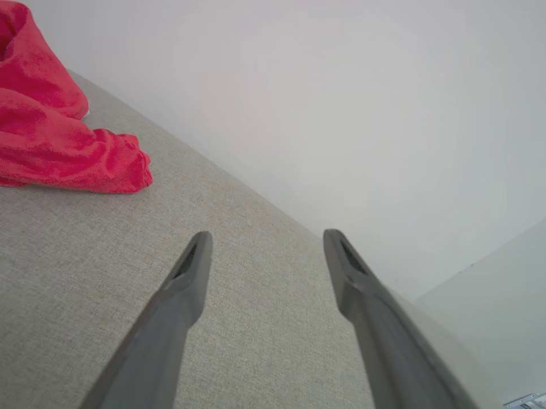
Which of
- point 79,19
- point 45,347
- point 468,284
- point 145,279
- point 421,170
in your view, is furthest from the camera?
point 468,284

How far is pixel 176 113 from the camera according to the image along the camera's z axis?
0.54 meters

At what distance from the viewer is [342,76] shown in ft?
1.64

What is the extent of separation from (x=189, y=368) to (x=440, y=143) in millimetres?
602

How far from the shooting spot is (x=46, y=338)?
0.17 meters

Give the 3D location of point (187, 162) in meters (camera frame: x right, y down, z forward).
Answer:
(-0.113, -0.056, 0.368)

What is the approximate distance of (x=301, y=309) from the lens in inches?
11.70

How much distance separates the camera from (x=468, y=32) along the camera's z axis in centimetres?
45.5

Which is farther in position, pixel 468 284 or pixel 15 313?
pixel 468 284

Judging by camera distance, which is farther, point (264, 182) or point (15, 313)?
point (264, 182)

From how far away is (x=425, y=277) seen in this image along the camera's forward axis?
2.607 ft

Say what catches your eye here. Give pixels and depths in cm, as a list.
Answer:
- garment (21, 131): 18.8 cm

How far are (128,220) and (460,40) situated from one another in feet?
1.92

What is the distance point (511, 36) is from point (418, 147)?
0.785 ft

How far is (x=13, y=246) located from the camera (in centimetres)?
18.4

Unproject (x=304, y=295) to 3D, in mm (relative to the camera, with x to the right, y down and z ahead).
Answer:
(35, 102, 315)

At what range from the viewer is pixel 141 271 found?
0.23m

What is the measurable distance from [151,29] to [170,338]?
546 millimetres
